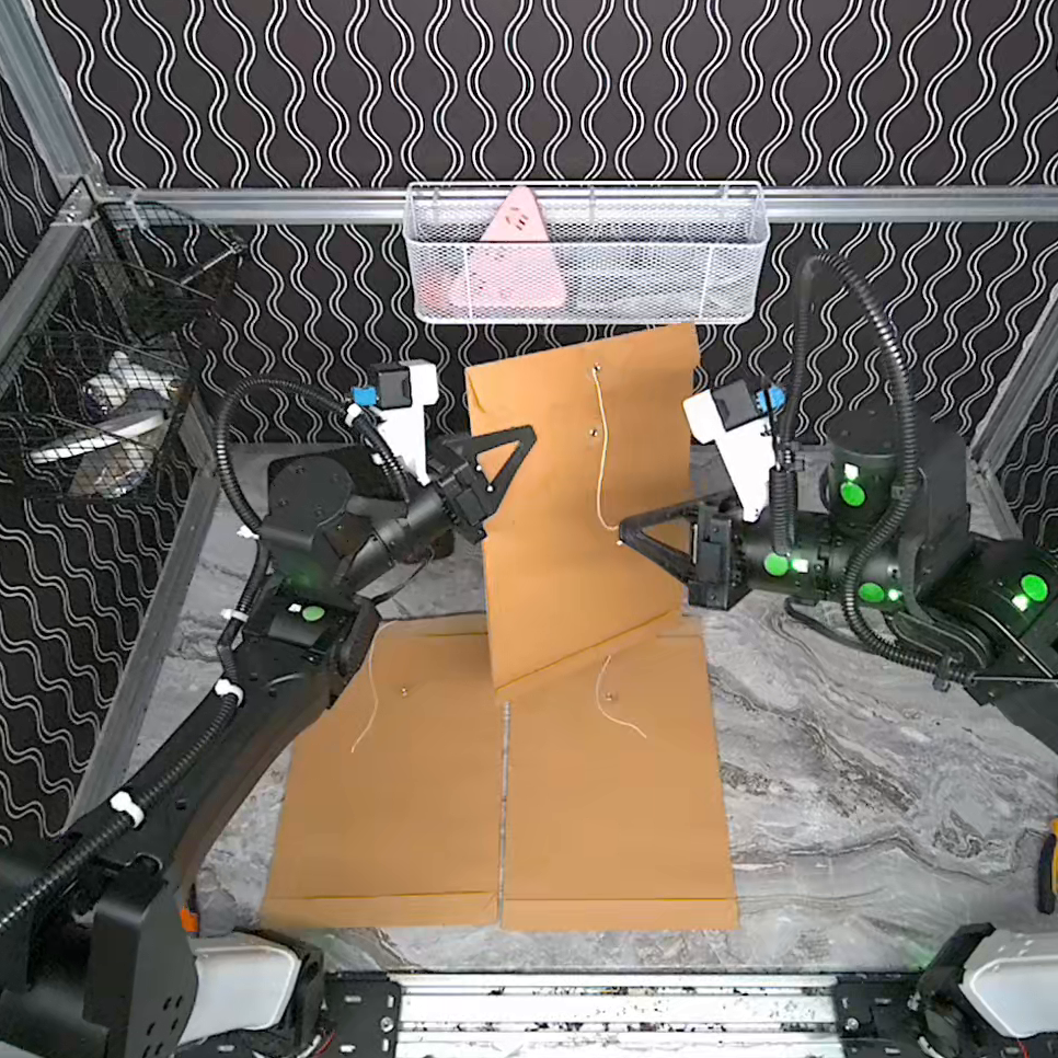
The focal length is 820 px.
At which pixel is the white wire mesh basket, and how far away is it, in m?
(705, 253), 0.863 m
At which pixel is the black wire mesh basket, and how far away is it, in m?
(85, 393), 0.852 m
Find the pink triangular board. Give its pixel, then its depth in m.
(514, 265), 0.880 m
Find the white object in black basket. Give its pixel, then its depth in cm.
(126, 404), 88.4 cm
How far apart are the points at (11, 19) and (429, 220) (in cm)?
43.1
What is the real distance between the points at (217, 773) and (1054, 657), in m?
0.468
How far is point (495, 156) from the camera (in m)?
0.936
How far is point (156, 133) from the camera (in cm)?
90.9
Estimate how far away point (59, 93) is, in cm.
85.6
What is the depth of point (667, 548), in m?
0.593
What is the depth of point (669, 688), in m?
0.978
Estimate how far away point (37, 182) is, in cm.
87.7
